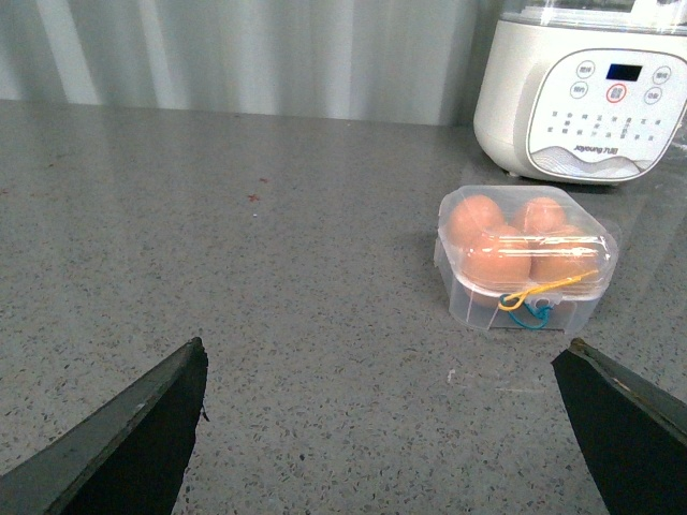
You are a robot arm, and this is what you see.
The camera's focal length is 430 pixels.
The spot at <176, 258> is at a depth of 336 mm.
The direct distance between the spot at <81, 115> and the spot at <154, 114> works out to 116 mm.
Behind the spot at <546, 99>, at a greater camera distance, sits the spot at <91, 39>, by 256 mm.
Of the two, the spot at <81, 115> and the spot at <607, 160>, the farther is the spot at <81, 115>.
In this image, the depth of the spot at <154, 114> is roughly 741 mm.
The depth at the spot at <306, 219> is 406 mm.
